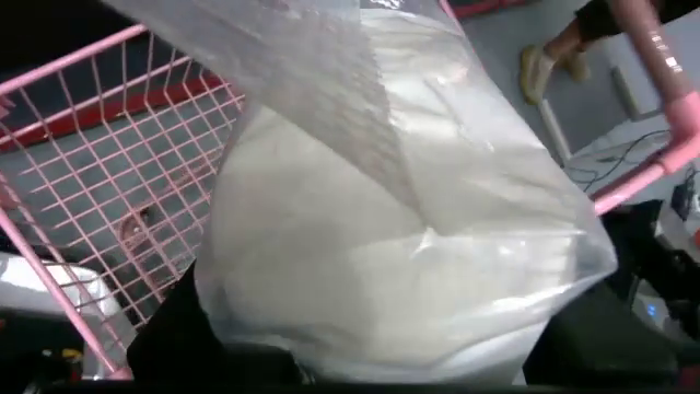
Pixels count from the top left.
Query: Who's closer to the camera, the point at x=597, y=34 or the point at x=596, y=101?
Result: point at x=597, y=34
Query: The point at x=492, y=41 nearer to the lens than the point at x=688, y=130?
Result: No.
Query: If I'm looking through this camera, how far away is the point at x=564, y=107 (m)? No need to be exact.
Result: 1.6
Query: What's the range from the camera to the point at x=553, y=97 (m)? No need to be exact.
Result: 1.6
Query: How far is the point at x=603, y=140 from where the picture was taken (m)? No need to be exact.
Result: 1.8
Query: The point at x=596, y=101 and the point at x=597, y=34: distance (m)? No need to be exact.
Result: 0.4
Query: If you measured straight from the point at x=492, y=41 to the point at x=603, y=140 with a ruler, what would you get (m)? No need to be exact.
Result: 0.8
